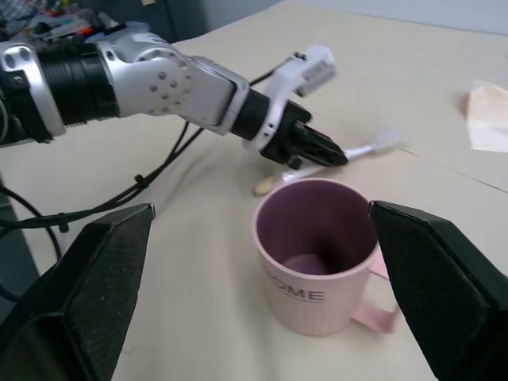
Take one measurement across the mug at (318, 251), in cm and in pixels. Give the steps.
True size ≈ 11.9 cm
Edges: (298, 181), (340, 329)
Size in the image = √((340 - 298)² + (329 - 181)²) = 154 px
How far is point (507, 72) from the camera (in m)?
0.477
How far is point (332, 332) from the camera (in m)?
0.246
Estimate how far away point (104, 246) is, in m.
0.068
